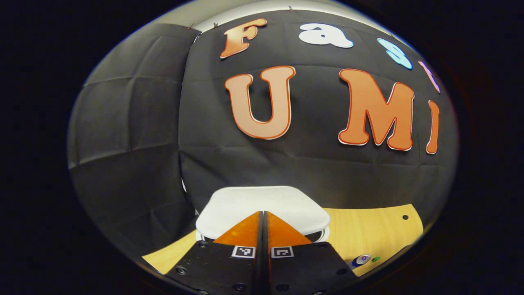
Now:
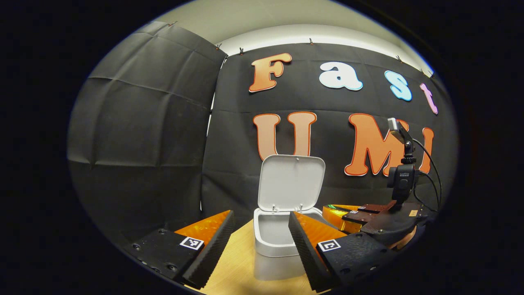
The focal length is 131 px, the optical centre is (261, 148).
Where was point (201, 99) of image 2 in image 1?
[170, 75]
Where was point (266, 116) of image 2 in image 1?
[237, 78]
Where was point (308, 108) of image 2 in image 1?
[286, 64]
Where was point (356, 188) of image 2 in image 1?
[354, 161]
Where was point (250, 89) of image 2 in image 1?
[221, 55]
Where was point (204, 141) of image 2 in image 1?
[177, 117]
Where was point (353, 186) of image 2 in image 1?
[349, 158]
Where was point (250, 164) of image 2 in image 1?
[225, 133]
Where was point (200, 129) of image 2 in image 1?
[171, 105]
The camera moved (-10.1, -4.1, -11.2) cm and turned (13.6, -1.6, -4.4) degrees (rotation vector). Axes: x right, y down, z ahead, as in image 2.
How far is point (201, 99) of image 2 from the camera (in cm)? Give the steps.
In image 1: (170, 75)
Lens distortion: too large to triangulate
Estimated depth ≈ 76.6 cm
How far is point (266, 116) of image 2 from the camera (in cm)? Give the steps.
In image 1: (237, 78)
Lens distortion: too large to triangulate
Estimated depth ≈ 73.1 cm
